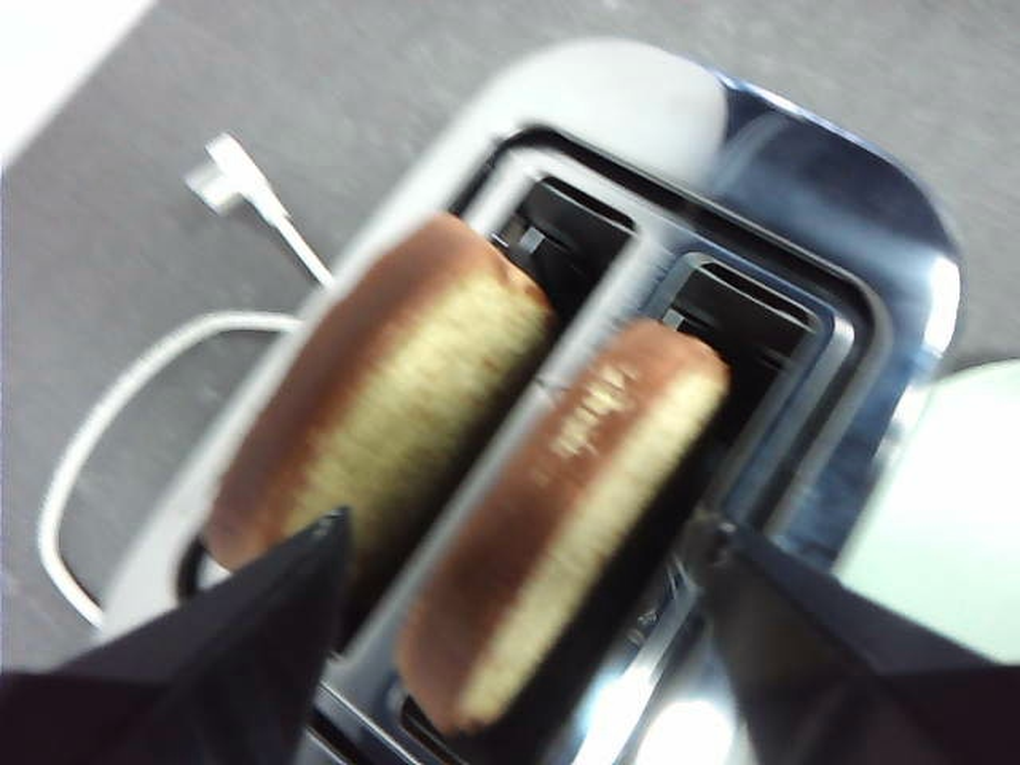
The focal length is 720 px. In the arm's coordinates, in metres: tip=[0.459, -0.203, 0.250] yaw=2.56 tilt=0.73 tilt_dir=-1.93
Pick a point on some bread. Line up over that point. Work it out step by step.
Bread: at (507, 585)
Spot straight below the gripper: (529, 535)
Error right in the picture ≈ -0.005 m
Error up in the picture ≈ -0.009 m
Picture right, in the arm's axes = (cos(yaw), sin(yaw)) = (cos(2.56), sin(2.56)) = (-0.836, 0.549)
Picture up, in the arm's axes = (-sin(yaw), cos(yaw)) = (-0.549, -0.836)
Move = error right * picture right + error up * picture up = -0.005 * (-0.836, 0.549) + (-0.009) * (-0.549, -0.836) = (0.009, 0.005) m
Target = tip + move = (0.459, -0.203) + (0.009, 0.005) = (0.468, -0.198) m
Length of the move = sqrt(0.009^2 + 0.005^2) = 0.010 m
Lined up before moving (within 0.02 m)? 0.010 < 0.02, so yes
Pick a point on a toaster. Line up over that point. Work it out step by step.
Toaster: at (657, 187)
Spot straight below the gripper: (529, 535)
Error right in the picture ≈ 0.030 m
Error up in the picture ≈ 0.104 m
Picture right, in the arm's axes = (cos(yaw), sin(yaw)) = (cos(2.56), sin(2.56)) = (-0.836, 0.549)
Picture up, in the arm's axes = (-sin(yaw), cos(yaw)) = (-0.549, -0.836)
Move = error right * picture right + error up * picture up = 0.030 * (-0.836, 0.549) + 0.104 * (-0.549, -0.836) = (-0.082, -0.070) m
Target = tip + move = (0.459, -0.203) + (-0.082, -0.070) = (0.377, -0.273) m
Length of the move = sqrt((-0.082)^2 + (-0.070)^2) = 0.108 m
Lined up before moving (within 0.02 m)? 0.108 >= 0.02, so no
